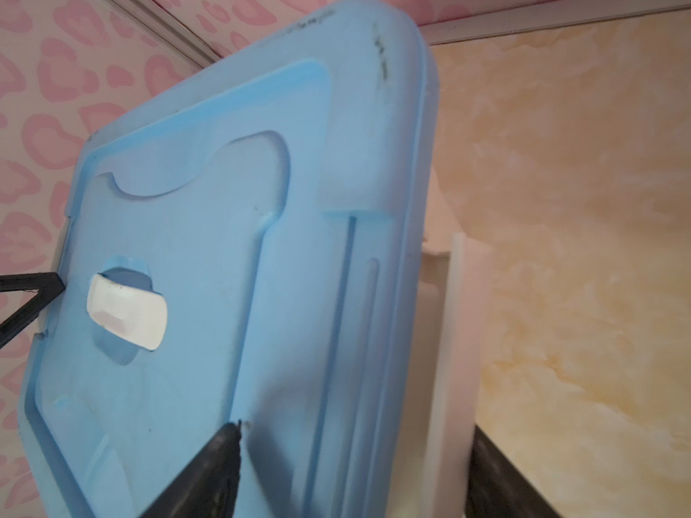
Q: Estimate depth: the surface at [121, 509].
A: 5.5 in
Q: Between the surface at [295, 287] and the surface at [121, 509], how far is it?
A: 5.6 in
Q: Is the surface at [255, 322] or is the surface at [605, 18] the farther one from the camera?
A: the surface at [605, 18]
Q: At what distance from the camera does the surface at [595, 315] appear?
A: 7.3 in
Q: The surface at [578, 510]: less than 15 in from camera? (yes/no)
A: yes
